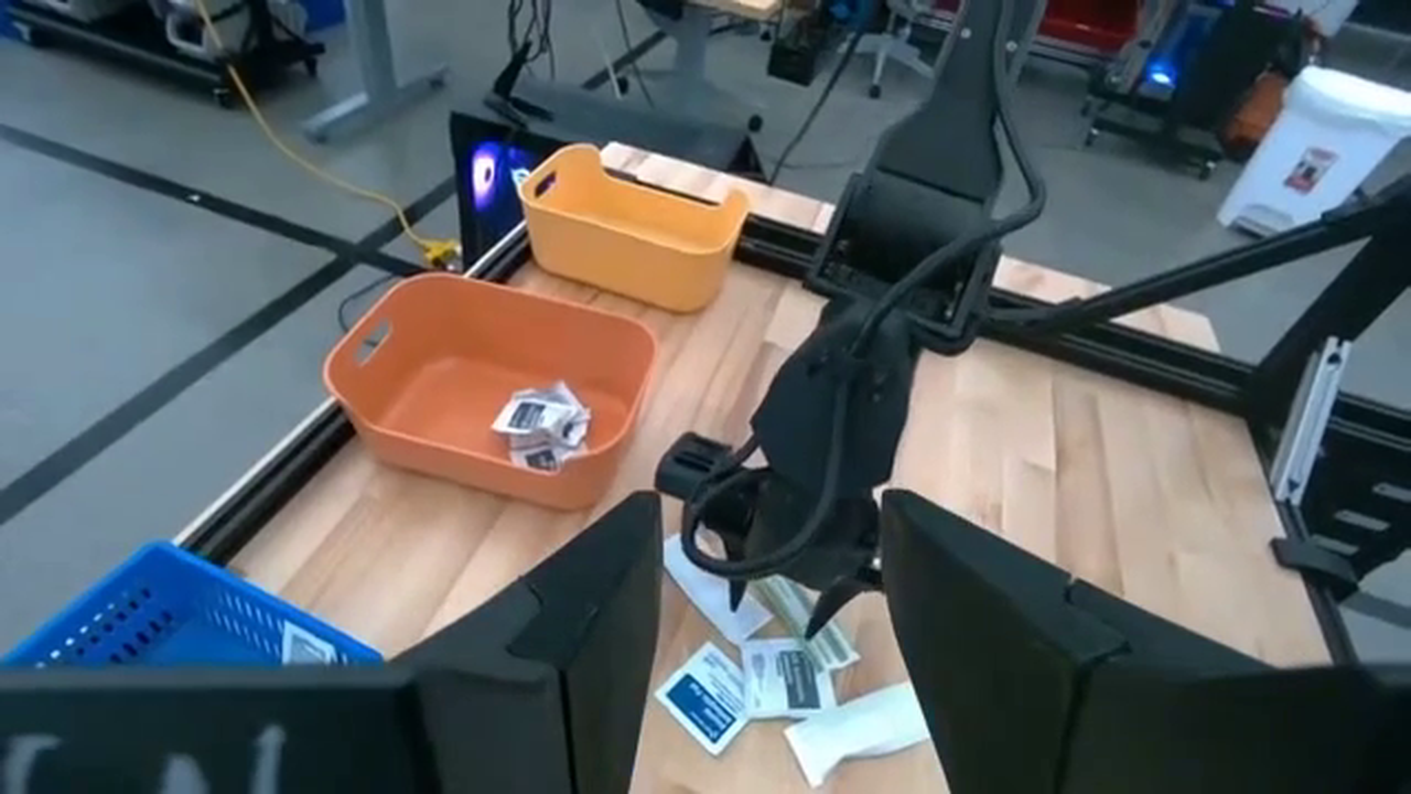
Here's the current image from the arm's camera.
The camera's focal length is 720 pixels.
How wide does the orange bin seen at x=477, y=340 measure? A rough figure will do.
21 cm.
The orange bin seen at x=477, y=340 is how far from the camera? A rough figure will do.
57 cm.
I'm wondering how far the blue bin seen at x=173, y=614 is from the orange bin seen at x=477, y=340. A rough figure will do.
27 cm.
